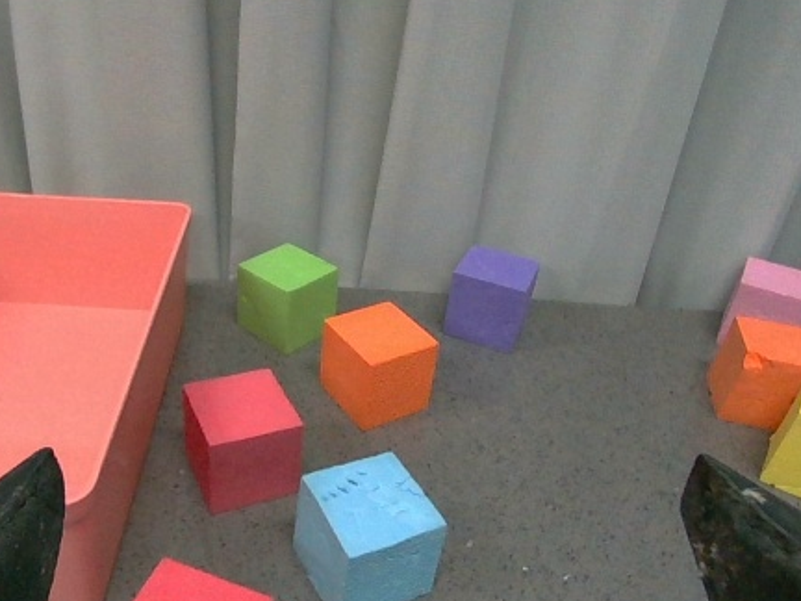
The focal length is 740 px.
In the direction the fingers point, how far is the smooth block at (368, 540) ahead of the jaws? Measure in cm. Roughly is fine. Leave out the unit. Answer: 20
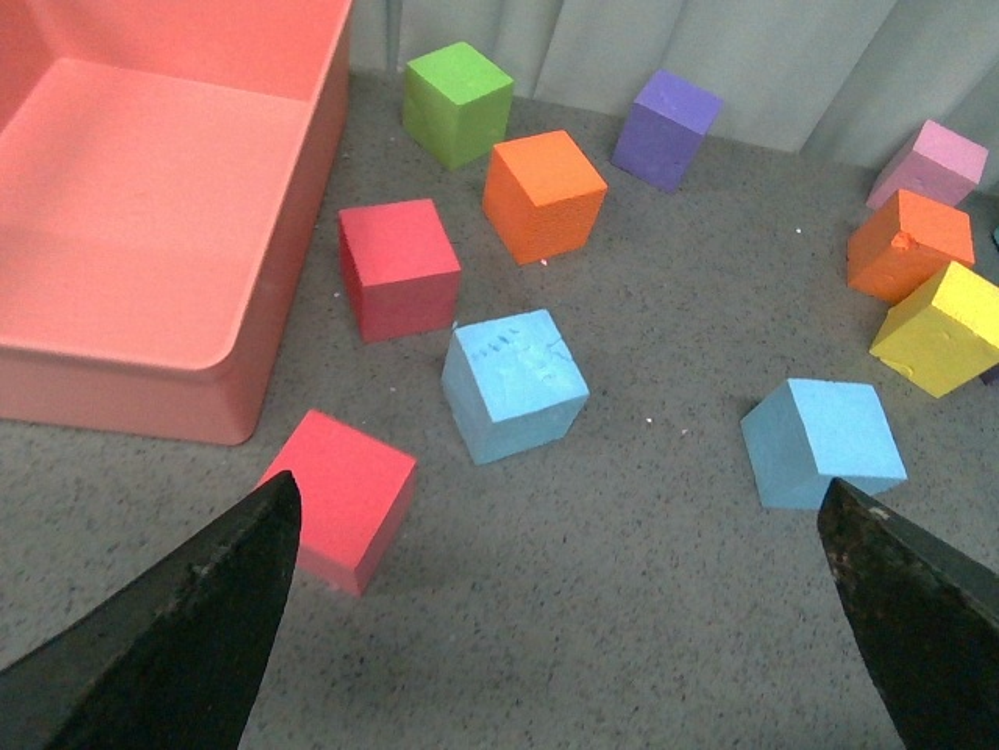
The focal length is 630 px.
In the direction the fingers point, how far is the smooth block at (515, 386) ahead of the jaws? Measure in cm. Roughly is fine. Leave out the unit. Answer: 21
